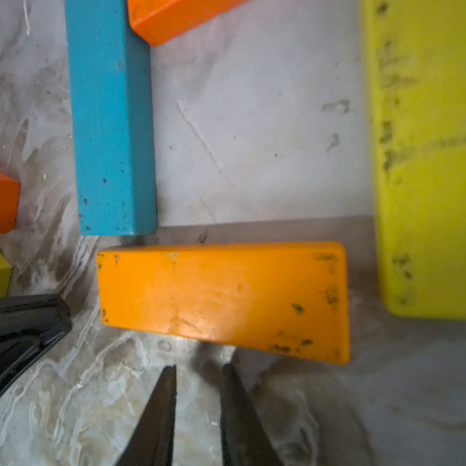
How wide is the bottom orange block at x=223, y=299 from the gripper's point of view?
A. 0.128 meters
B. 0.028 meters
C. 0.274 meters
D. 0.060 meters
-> B
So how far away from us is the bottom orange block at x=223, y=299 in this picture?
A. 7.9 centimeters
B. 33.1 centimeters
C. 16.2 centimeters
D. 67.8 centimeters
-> A
